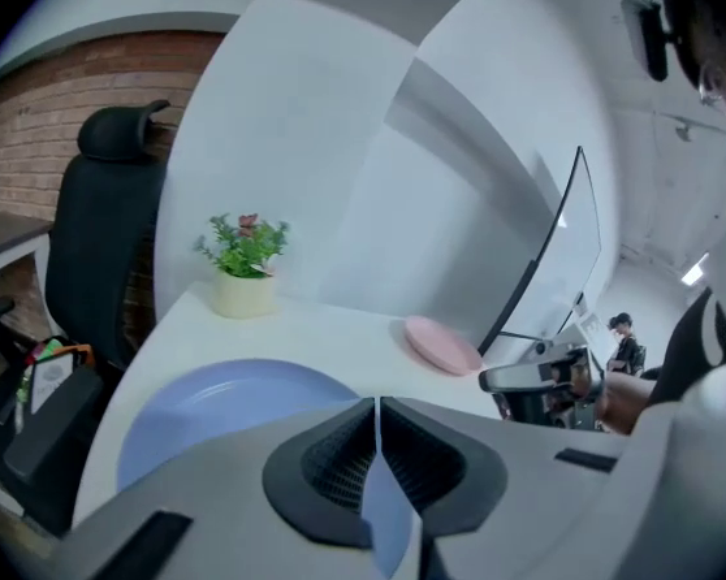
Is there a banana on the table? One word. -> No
In this picture, how far from the camera is the pink plate at pixel <441, 343>, in mm? Digits only. -> 557
What's the depth of the blue plate at pixel <216, 407> in this frame, in mm? Digits only. -> 163
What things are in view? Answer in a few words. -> Plates, potted plant, office chair, screen, gripper, person, brick wall
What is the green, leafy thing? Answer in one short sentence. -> It is a small plant in a pale pot.
